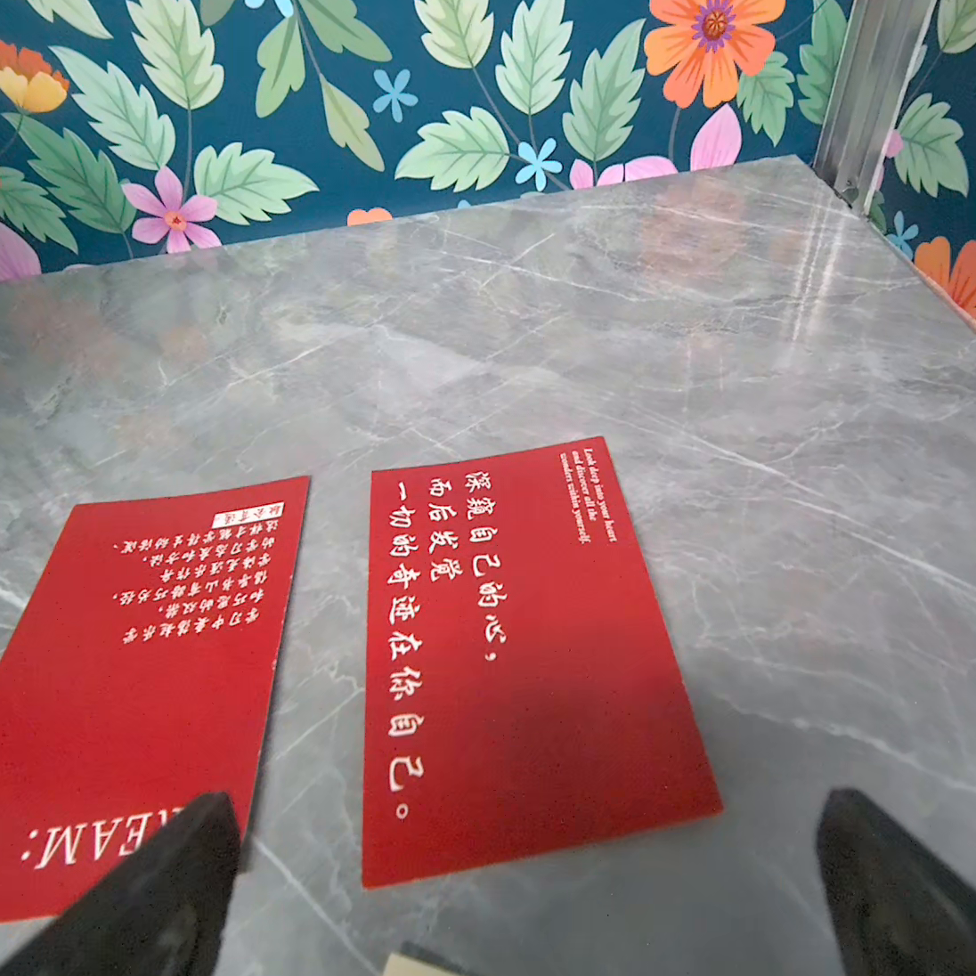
Operator: does the gripper need to shift left to line up with the bowed red postcard at pixel (123, 711)
Return JSON.
Robot: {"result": true}
Operator: What's the depth of the bowed red postcard at pixel (123, 711) in this frame (mm)? Return JSON.
Robot: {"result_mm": 200}
